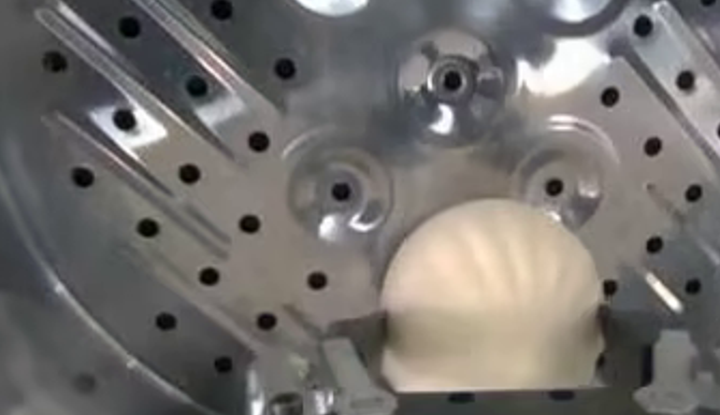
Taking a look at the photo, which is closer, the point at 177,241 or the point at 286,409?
the point at 286,409

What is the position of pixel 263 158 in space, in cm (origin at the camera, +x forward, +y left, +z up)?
(23.1, 2.9, 1.6)

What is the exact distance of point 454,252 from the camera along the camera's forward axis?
0.240 metres

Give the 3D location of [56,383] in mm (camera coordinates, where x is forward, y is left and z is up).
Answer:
(217, 83, -49)

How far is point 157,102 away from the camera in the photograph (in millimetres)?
225

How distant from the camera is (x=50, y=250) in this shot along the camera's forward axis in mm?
232

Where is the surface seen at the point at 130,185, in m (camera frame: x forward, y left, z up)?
(0.233, 0.070, 0.007)

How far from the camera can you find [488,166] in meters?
0.231

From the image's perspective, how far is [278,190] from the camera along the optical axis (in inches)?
9.21

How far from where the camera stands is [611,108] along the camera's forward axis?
22.6 centimetres

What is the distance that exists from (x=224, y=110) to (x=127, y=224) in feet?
0.157

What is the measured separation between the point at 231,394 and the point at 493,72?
0.146 meters

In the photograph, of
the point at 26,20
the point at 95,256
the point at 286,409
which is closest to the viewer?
the point at 286,409

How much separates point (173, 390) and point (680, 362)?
0.552 ft

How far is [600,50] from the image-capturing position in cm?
22.0

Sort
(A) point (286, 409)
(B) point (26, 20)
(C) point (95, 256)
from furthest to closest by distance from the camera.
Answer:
1. (C) point (95, 256)
2. (B) point (26, 20)
3. (A) point (286, 409)

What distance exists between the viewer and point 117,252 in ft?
0.785

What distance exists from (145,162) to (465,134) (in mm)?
100

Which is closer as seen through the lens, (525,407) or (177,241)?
(525,407)

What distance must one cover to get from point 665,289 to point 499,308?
66 mm

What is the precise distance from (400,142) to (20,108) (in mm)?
110

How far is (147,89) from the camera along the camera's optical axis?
0.733 feet

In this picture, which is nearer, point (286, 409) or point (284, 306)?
point (286, 409)
